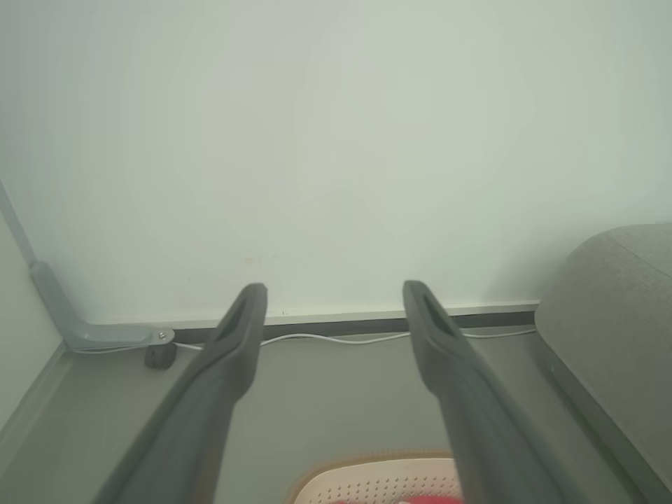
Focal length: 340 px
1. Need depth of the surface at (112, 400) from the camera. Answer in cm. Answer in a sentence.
The surface at (112, 400) lies at roughly 64.8 centimeters from the camera.
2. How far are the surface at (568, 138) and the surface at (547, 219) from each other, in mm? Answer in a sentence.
The segment joining the surface at (568, 138) and the surface at (547, 219) has a length of 167 millimeters.
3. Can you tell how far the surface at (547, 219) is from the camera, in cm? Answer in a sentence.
The z-distance from the camera to the surface at (547, 219) is 70.7 centimeters.
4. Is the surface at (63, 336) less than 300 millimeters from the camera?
no
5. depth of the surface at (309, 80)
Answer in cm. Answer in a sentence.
The estimated depth of the surface at (309, 80) from the camera is 53.0 centimeters.
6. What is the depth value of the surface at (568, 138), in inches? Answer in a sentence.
The surface at (568, 138) lies at roughly 24.2 inches from the camera.
